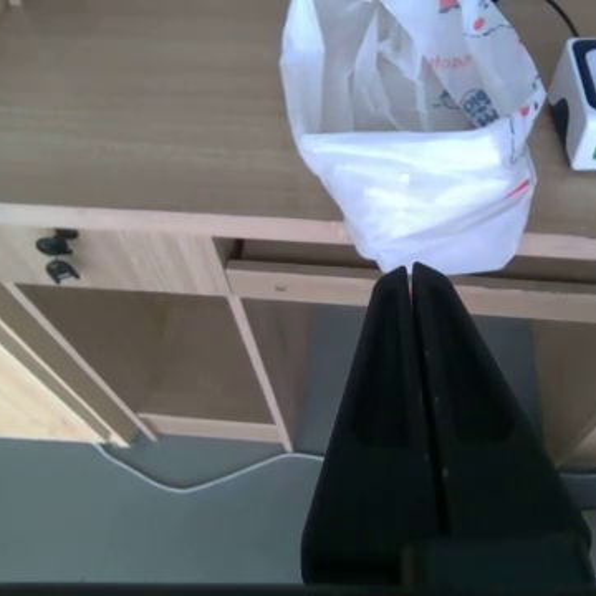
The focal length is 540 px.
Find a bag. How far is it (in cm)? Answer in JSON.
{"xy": [413, 85], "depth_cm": 52.6}
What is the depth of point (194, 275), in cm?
53.4
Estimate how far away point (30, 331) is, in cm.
68.6
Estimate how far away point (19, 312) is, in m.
0.657
